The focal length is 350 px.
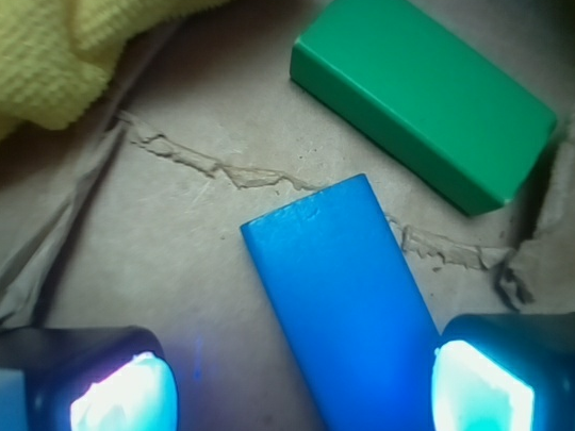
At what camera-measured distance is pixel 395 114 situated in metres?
0.078

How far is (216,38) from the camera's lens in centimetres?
9.3

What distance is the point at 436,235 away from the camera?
3.48 inches

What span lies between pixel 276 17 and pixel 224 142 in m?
0.039

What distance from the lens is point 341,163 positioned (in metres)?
0.091

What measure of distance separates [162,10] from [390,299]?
0.074 metres

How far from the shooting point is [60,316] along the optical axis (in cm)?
7.5

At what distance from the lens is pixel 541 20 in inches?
3.87

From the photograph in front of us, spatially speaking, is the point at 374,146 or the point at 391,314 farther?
the point at 374,146

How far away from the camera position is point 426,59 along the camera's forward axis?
8.0cm

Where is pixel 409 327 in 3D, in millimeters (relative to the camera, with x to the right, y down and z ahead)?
(25, 23, 71)

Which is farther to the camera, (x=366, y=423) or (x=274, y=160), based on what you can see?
(x=274, y=160)

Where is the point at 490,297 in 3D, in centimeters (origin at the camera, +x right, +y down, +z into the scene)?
(5.1, 2.1, 8.6)

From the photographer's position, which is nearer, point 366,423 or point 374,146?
point 366,423

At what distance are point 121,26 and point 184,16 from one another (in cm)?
2.5

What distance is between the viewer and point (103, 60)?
0.071m

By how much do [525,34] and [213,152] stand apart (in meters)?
0.097

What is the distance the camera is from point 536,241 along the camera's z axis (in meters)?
0.078

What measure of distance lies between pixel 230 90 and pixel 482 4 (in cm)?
7.8

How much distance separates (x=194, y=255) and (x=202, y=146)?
0.027 metres

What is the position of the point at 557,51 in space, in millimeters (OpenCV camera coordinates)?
(80, -49, 98)
